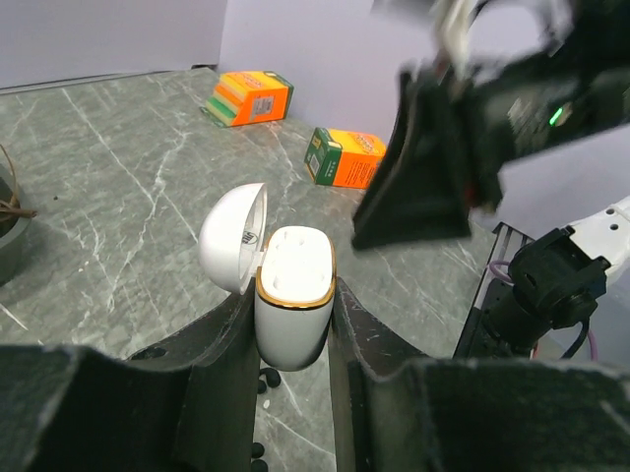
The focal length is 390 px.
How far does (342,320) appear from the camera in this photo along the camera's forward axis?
0.10 m

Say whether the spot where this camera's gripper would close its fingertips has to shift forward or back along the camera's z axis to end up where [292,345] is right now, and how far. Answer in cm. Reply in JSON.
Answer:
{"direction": "back", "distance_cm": 4.5}

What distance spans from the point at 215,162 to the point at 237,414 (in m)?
0.54

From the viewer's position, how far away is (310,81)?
79.6cm

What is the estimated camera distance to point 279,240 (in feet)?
0.41

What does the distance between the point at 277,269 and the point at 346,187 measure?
553 mm

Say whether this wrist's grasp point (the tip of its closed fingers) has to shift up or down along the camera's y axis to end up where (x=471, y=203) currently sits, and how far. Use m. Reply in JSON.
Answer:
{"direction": "up", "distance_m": 0.040}

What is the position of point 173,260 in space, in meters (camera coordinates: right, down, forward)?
(-0.156, 0.024, 0.428)

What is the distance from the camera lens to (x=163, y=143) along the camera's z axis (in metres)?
0.59

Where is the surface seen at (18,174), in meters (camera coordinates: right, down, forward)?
(-0.350, -0.076, 0.451)

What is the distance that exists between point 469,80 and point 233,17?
77.5 centimetres

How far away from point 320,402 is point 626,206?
14.08 inches

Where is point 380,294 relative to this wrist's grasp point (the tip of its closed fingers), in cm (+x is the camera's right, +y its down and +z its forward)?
(9.0, 5.3, 33.6)

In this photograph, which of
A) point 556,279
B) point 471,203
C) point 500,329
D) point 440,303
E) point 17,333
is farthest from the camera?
point 440,303

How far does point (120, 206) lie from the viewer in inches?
18.22

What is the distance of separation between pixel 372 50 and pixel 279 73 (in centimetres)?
22.0

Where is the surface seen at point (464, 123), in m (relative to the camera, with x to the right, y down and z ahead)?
(0.084, -0.064, 0.214)

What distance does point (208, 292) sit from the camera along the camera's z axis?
1.341 ft

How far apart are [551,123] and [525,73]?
32mm

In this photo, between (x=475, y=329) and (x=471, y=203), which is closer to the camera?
(x=471, y=203)

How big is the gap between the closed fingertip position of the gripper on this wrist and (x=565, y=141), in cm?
18.8

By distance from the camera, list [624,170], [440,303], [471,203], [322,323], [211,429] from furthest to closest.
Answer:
[624,170] → [440,303] → [471,203] → [322,323] → [211,429]

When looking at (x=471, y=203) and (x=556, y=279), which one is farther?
(x=556, y=279)

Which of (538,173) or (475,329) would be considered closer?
(475,329)

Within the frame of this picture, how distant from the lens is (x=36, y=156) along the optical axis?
0.48 meters

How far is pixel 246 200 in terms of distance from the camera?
11.1 cm

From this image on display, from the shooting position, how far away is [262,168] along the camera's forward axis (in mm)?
619
